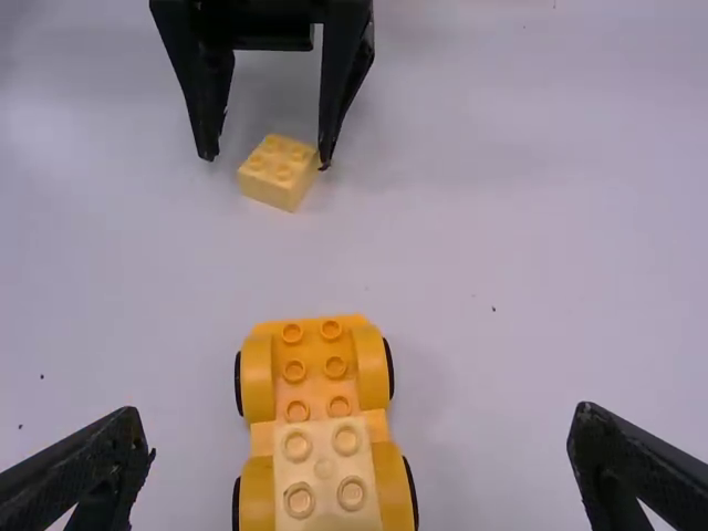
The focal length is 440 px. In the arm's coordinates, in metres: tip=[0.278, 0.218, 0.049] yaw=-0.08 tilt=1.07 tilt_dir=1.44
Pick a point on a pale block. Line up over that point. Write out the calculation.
Pale block: pixel (322, 476)
Going straight down, the gripper lands at: (347, 472)
Gap right in the picture ≈ -0.008 m
Gap up in the picture ≈ -0.002 m
Picture right, in the arm's axes = (cos(yaw), sin(yaw)) = (cos(-0.08), sin(-0.08)) = (0.997, -0.080)
Picture up, in the arm's axes = (-sin(yaw), cos(yaw)) = (0.080, 0.997)
Move = gap right × picture right + gap up × picture up = -0.008 × (0.997, -0.080) + (-0.002) × (0.080, 0.997) = (-0.008, -0.001) m
Goal = tip + move = (0.278, 0.218) + (-0.008, -0.001) = (0.270, 0.217) m
Distance to move = √((-0.008)² + (-0.001)²) = 0.008 m
Lined up before moving (within 0.02 m)? 0.008 < 0.02, so yes
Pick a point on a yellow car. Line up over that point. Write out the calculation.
Yellow car: pixel (315, 383)
Going straight down, the gripper lands at: (347, 472)
Gap right in the picture ≈ -0.012 m
Gap up in the picture ≈ 0.034 m
Picture right, in the arm's axes = (cos(yaw), sin(yaw)) = (cos(-0.08), sin(-0.08)) = (0.997, -0.080)
Picture up, in the arm's axes = (-sin(yaw), cos(yaw)) = (0.080, 0.997)
Move = gap right × picture right + gap up × picture up = -0.012 × (0.997, -0.080) + 0.034 × (0.080, 0.997) = (-0.009, 0.035) m
Goal = tip + move = (0.278, 0.218) + (-0.009, 0.035) = (0.269, 0.253) m
Distance to move = √((-0.009)² + 0.035²) = 0.036 m
Lined up before moving (within 0.02 m)? 0.036 ≥ 0.02, so no
